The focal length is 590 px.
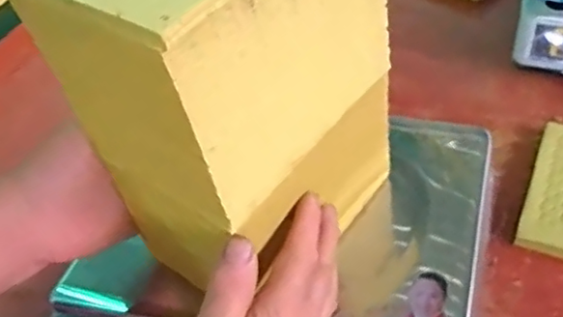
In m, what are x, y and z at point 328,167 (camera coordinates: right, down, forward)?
(0.032, 0.006, 0.390)

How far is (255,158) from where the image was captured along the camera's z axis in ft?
1.060

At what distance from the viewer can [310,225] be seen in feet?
1.178

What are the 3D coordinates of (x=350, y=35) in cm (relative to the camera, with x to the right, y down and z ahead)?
(4.1, -7.3, 34.8)

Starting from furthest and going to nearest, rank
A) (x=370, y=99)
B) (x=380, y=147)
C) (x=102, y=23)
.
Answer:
(x=380, y=147) > (x=370, y=99) > (x=102, y=23)

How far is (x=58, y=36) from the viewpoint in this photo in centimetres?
30.7

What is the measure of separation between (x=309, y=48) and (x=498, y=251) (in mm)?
311

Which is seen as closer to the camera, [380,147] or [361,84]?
[361,84]

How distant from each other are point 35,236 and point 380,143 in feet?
0.769

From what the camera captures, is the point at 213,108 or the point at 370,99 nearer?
the point at 213,108

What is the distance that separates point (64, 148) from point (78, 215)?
43 millimetres

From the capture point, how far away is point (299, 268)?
0.335 m

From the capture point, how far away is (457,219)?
1.501ft

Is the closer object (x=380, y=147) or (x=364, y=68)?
(x=364, y=68)

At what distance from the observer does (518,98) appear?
2.154 feet

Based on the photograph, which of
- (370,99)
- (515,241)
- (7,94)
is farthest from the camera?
(7,94)

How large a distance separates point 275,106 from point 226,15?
0.068m

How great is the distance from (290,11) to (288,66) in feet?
0.098

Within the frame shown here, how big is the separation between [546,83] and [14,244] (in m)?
0.557

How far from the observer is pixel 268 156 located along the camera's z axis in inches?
13.04

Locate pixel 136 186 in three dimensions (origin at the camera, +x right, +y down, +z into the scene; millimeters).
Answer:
(-89, 17, 384)

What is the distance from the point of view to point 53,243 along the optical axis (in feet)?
1.291

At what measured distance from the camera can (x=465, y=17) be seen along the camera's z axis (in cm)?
75.7
